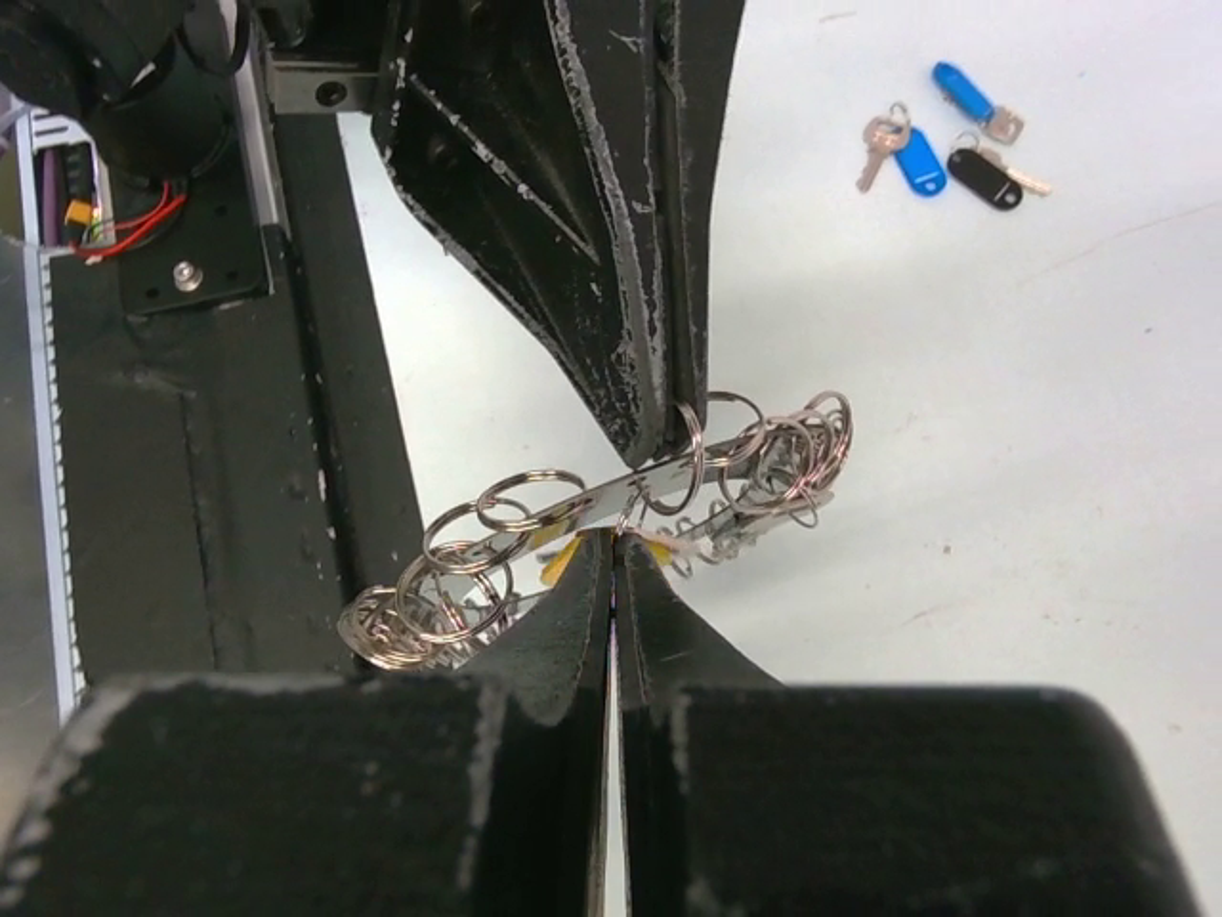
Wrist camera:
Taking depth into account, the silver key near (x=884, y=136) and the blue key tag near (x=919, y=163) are twenty-six millimetres apart.
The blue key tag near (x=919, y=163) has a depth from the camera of four hundred thirty millimetres.
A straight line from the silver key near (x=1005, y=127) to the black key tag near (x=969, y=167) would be forty millimetres long.
